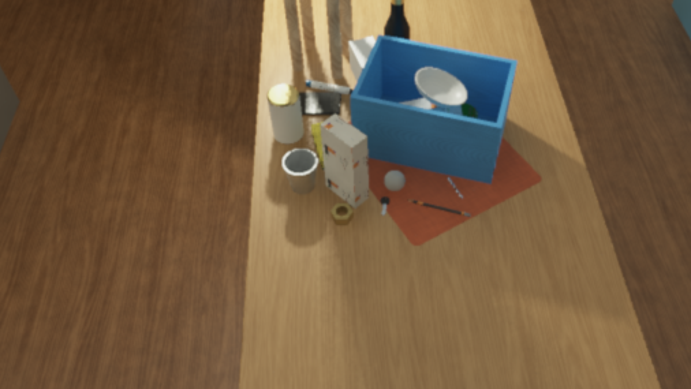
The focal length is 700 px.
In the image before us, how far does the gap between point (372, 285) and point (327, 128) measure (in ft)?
0.987

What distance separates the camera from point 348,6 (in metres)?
1.575

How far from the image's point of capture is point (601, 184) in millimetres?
2582

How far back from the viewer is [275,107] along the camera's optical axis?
4.707 feet

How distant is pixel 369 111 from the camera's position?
1.377m

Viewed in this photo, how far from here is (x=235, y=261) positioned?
2.453 metres

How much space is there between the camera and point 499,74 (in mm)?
1443

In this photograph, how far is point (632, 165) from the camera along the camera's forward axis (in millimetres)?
2632

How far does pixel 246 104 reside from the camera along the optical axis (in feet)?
9.582

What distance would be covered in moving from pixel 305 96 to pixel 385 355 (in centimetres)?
65.3

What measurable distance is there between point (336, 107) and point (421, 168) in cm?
25.5

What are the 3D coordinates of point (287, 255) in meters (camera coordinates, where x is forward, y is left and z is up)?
(1.349, 0.108, -0.115)

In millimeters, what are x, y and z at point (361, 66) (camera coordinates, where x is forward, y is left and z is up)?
(1550, -35, 287)

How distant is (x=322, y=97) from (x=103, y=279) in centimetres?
123.2

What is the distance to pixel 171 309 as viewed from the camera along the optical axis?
2.352 meters

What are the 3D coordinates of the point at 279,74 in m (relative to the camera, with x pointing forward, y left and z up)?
(1.662, 0.155, 0.285)
